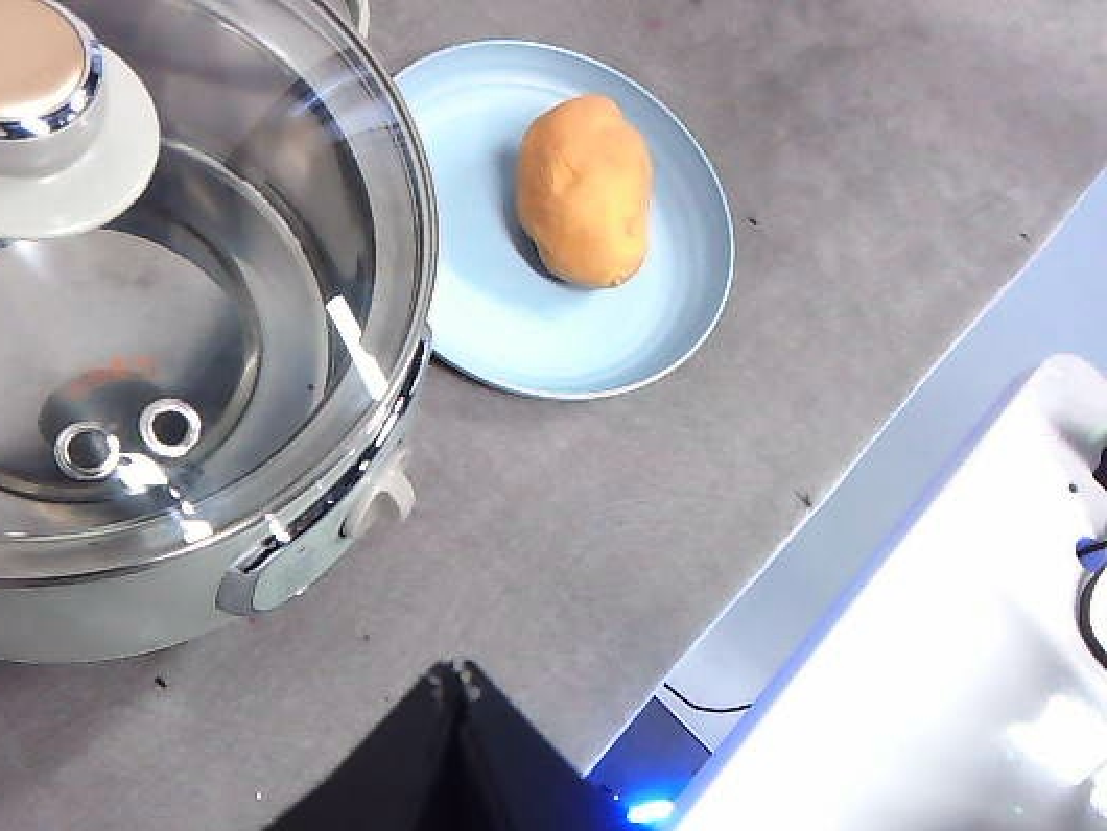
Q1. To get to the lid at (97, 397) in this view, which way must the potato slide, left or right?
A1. Left

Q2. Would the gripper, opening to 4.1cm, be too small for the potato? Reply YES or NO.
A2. YES

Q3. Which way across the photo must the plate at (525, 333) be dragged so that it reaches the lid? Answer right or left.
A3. Left

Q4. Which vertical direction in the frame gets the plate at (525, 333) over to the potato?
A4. Up

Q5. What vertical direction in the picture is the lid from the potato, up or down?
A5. Down

